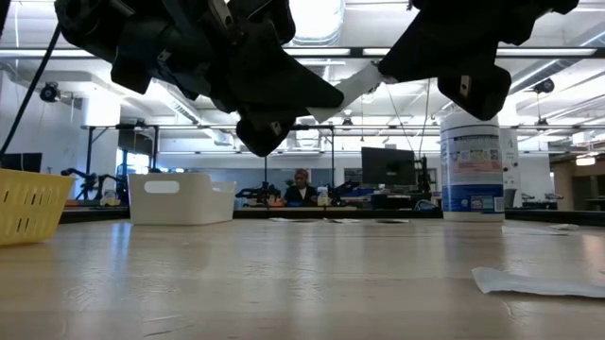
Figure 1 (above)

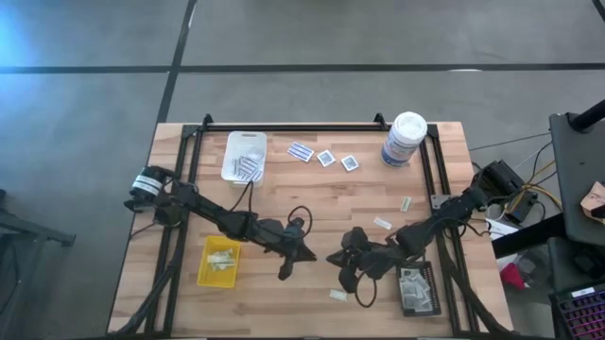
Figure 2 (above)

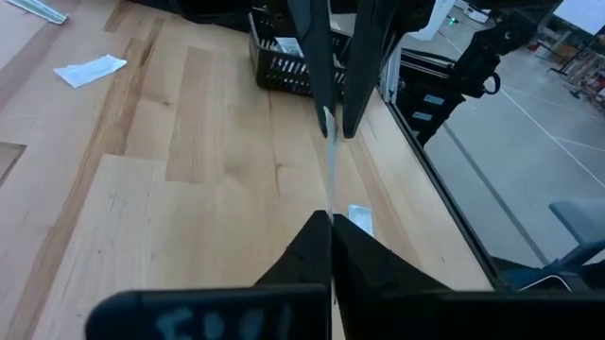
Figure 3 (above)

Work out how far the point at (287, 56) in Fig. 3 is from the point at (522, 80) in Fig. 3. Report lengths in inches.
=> ~184.2 inches
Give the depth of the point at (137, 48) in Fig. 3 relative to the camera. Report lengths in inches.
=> ~12.7 inches
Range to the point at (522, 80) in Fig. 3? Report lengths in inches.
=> ~153.7 inches
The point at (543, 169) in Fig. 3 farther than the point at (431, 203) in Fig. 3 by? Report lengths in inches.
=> ~84.9 inches
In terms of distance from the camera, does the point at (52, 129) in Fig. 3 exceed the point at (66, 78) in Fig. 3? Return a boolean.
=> false
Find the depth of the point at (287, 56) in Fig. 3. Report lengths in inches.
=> ~12.7 inches
